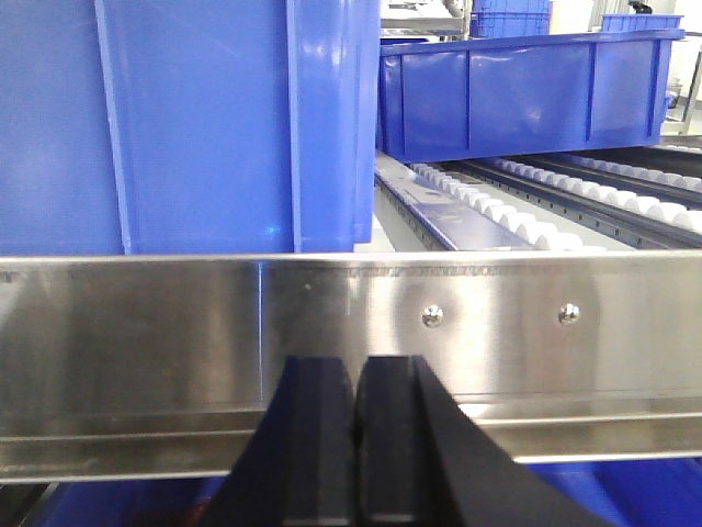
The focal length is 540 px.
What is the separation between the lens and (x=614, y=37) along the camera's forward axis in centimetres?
81.4

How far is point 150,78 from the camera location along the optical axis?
21.4 cm

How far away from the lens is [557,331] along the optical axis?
0.776ft

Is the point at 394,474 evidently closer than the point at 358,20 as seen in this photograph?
Yes

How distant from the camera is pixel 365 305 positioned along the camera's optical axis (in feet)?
0.750

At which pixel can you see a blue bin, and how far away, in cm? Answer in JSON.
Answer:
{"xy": [218, 122], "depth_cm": 22.4}

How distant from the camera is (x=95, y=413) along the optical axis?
0.750ft

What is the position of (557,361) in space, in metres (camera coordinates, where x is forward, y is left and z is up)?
(0.241, -0.092, -0.051)

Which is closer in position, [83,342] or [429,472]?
[429,472]

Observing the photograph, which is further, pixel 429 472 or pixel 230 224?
pixel 230 224

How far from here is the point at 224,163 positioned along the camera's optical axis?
0.758 ft

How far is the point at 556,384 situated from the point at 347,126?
0.486 ft

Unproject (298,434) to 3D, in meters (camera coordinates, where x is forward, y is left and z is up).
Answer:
(0.084, 0.008, -0.029)

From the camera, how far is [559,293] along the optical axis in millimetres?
232

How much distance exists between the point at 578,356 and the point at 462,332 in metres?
0.054

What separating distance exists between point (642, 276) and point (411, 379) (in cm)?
17.6

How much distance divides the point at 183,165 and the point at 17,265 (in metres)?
0.076

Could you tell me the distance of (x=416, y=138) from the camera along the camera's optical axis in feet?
2.724
